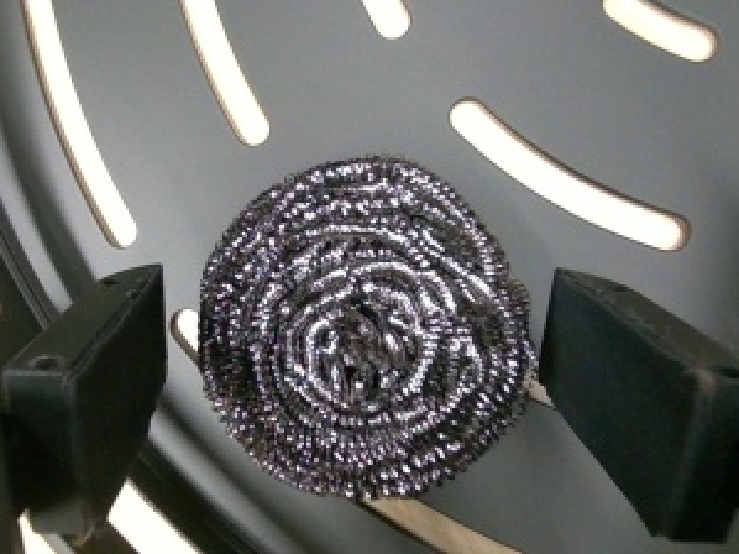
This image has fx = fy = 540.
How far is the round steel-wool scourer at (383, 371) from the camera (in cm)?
8.9
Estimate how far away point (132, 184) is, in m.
0.132
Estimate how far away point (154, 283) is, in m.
0.090
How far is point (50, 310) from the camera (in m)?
0.132
